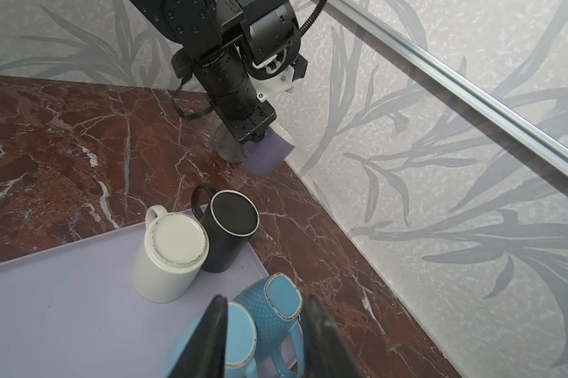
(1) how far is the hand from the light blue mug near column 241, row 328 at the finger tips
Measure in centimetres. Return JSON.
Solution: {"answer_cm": 21.4}
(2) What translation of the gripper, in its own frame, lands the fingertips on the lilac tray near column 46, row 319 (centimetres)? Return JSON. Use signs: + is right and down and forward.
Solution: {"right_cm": -23.0, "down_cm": 18.8, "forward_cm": 12.1}
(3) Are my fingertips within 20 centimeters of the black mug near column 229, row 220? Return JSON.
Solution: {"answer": false}
